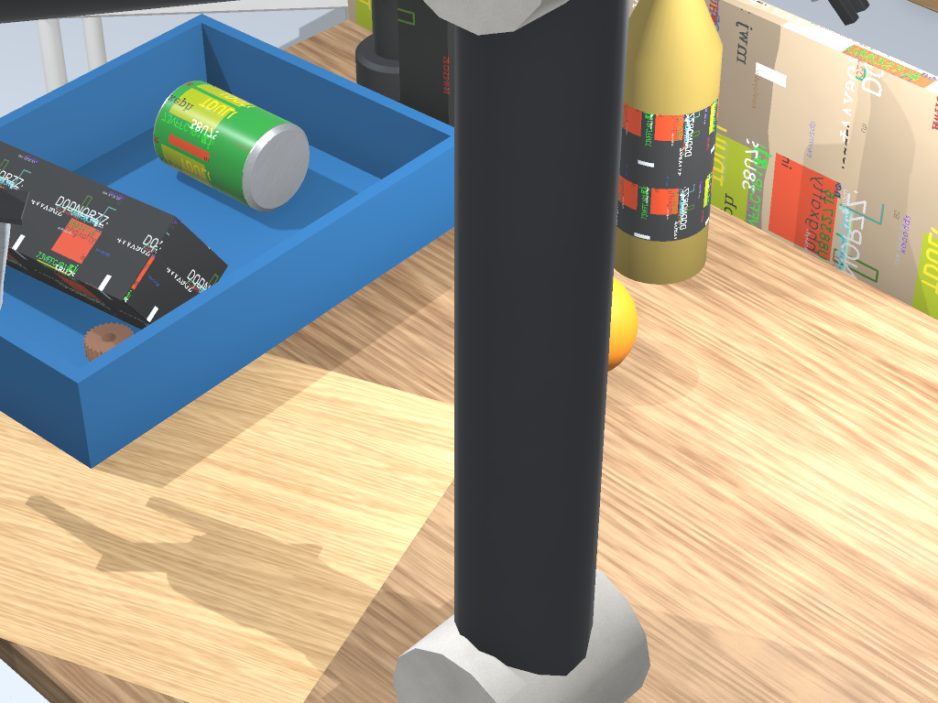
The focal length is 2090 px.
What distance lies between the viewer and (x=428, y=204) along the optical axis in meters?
1.608

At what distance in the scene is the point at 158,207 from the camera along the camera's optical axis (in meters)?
1.668

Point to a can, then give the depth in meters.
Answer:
[231,146], 1.623 meters

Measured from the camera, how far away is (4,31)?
11.147 ft

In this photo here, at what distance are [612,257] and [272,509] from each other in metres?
0.558

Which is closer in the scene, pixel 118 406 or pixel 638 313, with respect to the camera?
pixel 118 406

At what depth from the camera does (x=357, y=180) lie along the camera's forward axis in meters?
1.696

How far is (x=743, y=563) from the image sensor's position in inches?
53.02

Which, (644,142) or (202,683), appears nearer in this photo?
(202,683)

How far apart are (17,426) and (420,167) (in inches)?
14.16

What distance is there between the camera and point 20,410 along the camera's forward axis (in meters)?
1.451

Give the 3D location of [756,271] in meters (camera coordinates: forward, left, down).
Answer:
(1.600, -0.220, -0.061)

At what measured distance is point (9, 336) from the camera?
4.649 feet

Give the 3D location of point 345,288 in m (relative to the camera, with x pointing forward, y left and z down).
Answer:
(1.569, 0.093, -0.047)

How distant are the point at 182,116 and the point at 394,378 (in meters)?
0.309

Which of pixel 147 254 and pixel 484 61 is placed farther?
pixel 147 254

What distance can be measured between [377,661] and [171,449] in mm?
249

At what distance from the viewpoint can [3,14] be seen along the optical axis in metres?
1.027
